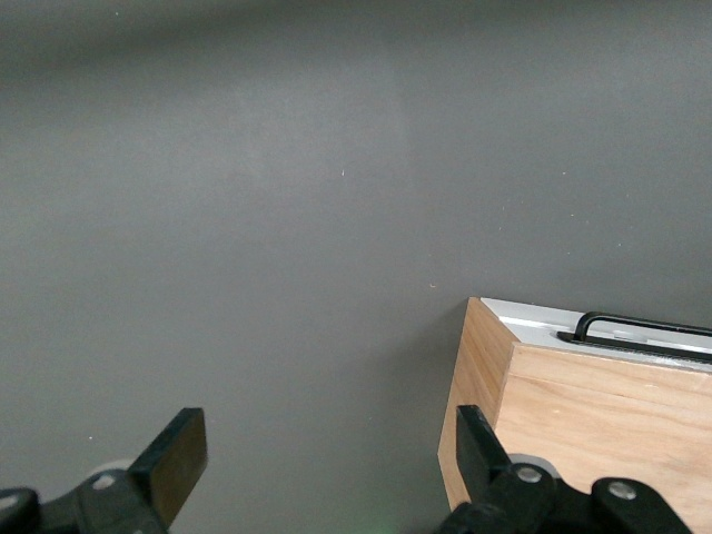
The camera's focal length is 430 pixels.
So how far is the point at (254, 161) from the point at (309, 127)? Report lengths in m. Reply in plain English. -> They're about 0.092 m apart.
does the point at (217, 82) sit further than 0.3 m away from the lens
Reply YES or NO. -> YES
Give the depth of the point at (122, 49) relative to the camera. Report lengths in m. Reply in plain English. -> Close to 0.586 m.
